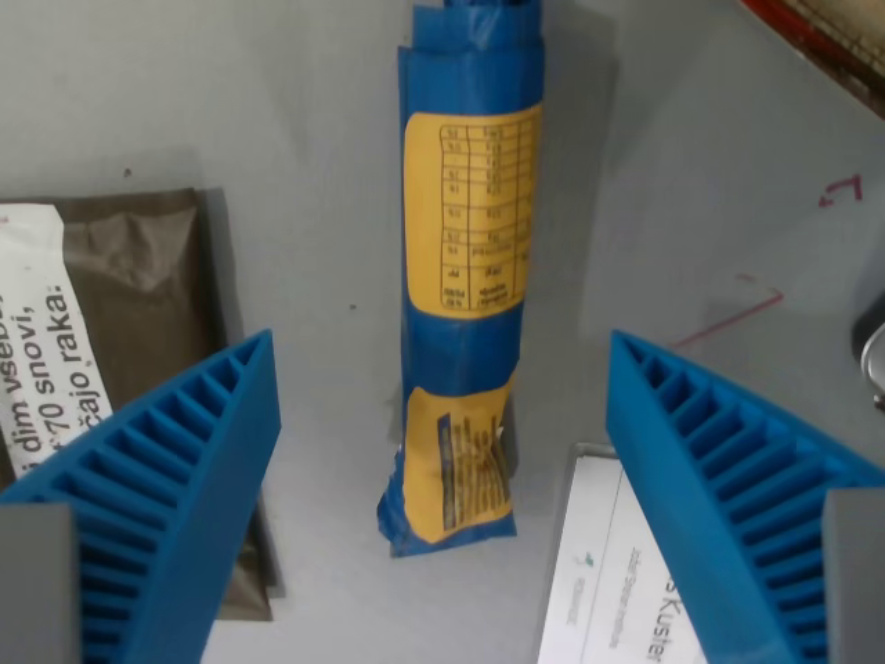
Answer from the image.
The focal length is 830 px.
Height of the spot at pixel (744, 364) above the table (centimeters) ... 0.0
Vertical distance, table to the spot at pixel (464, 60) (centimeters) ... 3.4
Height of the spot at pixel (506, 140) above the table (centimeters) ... 3.4
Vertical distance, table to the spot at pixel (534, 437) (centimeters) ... 0.0
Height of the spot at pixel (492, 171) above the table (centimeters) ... 3.4
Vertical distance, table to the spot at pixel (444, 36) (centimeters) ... 2.9
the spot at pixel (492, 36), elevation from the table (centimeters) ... 3.4
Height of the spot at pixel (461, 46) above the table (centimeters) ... 3.2
